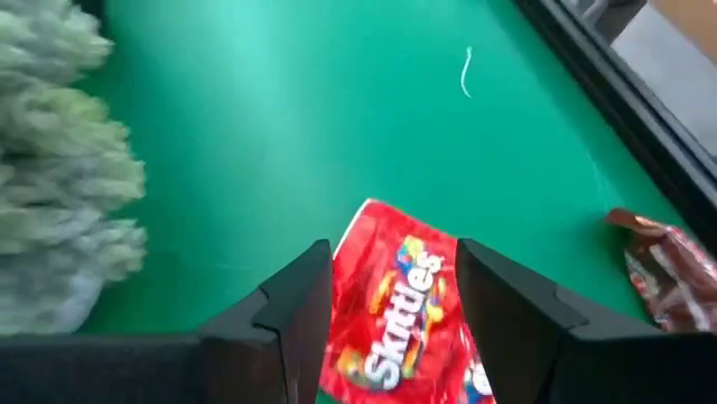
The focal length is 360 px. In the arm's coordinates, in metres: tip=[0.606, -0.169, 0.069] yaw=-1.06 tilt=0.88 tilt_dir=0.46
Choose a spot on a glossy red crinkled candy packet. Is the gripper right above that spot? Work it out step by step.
Glossy red crinkled candy packet: pixel (409, 309)
Where the gripper would land: (375, 301)
Error right in the picture ≈ 0.013 m
Error up in the picture ≈ -0.003 m
Picture right, in the arm's axes = (cos(yaw), sin(yaw)) = (cos(-1.06), sin(-1.06)) = (0.489, -0.872)
Picture up, in the arm's axes = (-sin(yaw), cos(yaw)) = (0.872, 0.489)
Move = error right × picture right + error up × picture up = 0.013 × (0.489, -0.872) + (-0.003) × (0.872, 0.489) = (0.004, -0.013) m
Target = tip + move = (0.606, -0.169) + (0.004, -0.013) = (0.610, -0.182) m
Length of the move = √(0.004² + (-0.013)²) = 0.014 m
Lined up (within 0.02 m)? 0.014 < 0.02, so yes
